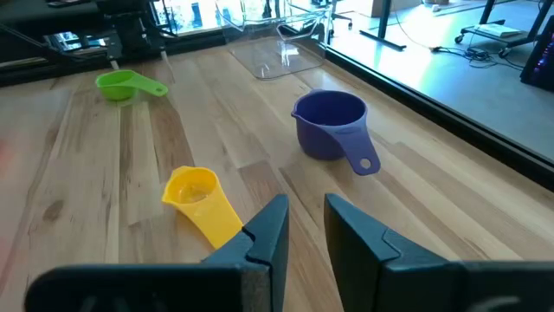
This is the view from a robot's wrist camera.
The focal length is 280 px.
In image coordinates where y increases downward, which object has the bigger y value: the yellow cup located at column 193, row 193 or the purple cup located at column 330, row 113? -> the yellow cup
Tap the purple cup located at column 330, row 113 on its right side, camera view. Does the purple cup located at column 330, row 113 end up farther or closer, relative to the yellow cup located at column 193, row 193? -> closer
Would the yellow cup located at column 193, row 193 have to move leftward in the picture to reach its centre? -> no
